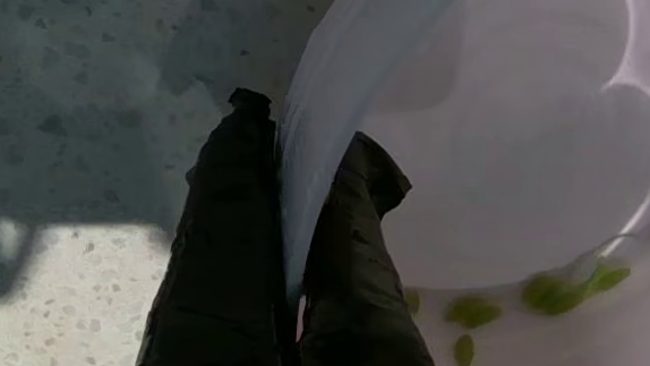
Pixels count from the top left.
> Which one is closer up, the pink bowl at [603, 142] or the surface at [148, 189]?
the surface at [148, 189]
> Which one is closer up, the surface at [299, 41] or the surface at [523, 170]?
the surface at [299, 41]
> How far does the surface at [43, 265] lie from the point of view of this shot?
0.145 m
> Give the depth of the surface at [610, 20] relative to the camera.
0.155 m
